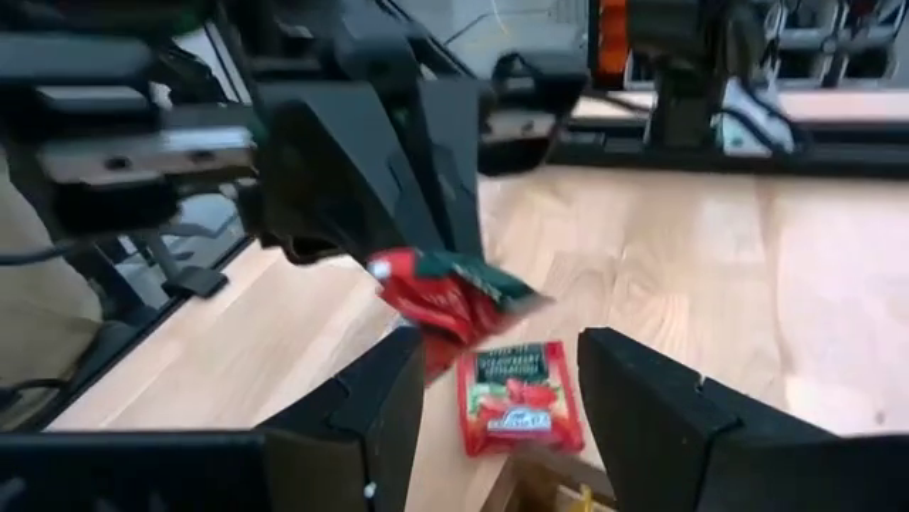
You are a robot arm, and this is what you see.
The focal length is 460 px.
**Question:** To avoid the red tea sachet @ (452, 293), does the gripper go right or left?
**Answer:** right

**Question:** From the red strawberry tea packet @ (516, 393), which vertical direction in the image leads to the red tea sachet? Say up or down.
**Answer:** up

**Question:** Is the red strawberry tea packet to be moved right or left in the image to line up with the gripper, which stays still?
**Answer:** left

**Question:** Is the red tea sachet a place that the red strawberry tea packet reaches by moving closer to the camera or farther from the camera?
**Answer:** closer

